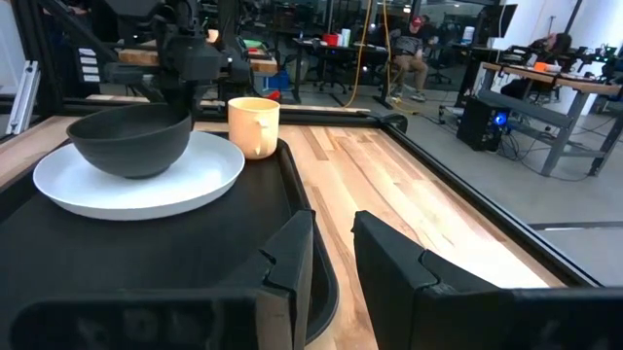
Lateral shift needed to align the end effector with the plate at (209, 170) (centimeters)? No need to be exact. Don't use digits.
Answer: Left sixteen centimetres.
how much further forward from the jaw tips to the plate at (209, 170)
Give it in centimeters. No need to be exact. Don't use digits.
Answer: Thirty-five centimetres.
